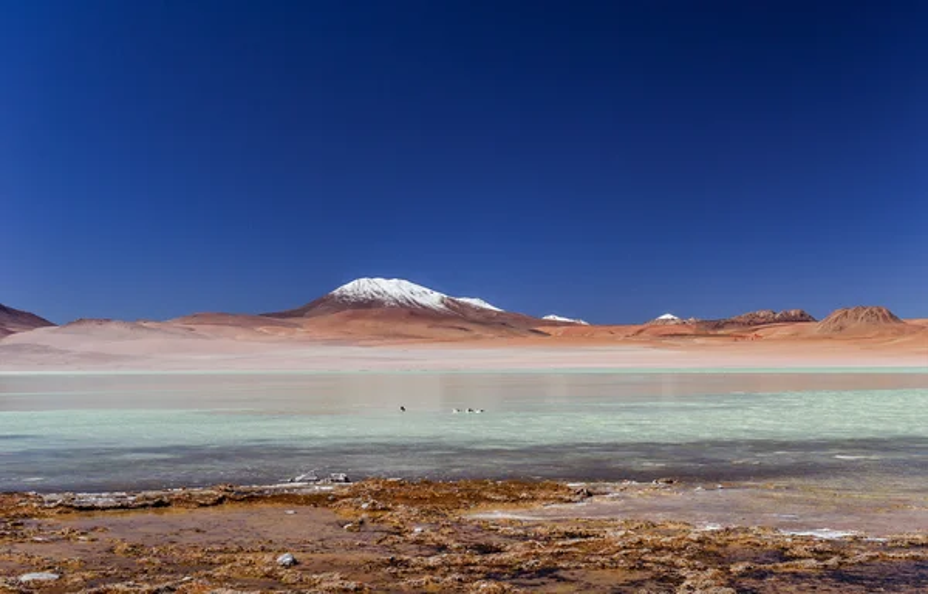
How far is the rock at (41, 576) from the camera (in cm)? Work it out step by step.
Endpoints: (18, 578), (60, 575)
True size ≈ 24.0 cm
Size in pixels = √((60 − 18)² + (578 − 575)²) = 42 px
Focal length ≈ 840 px
Distance from the camera = focal length × true size / size in pixels = 840 × 24.0 / 42 = 480.0 cm
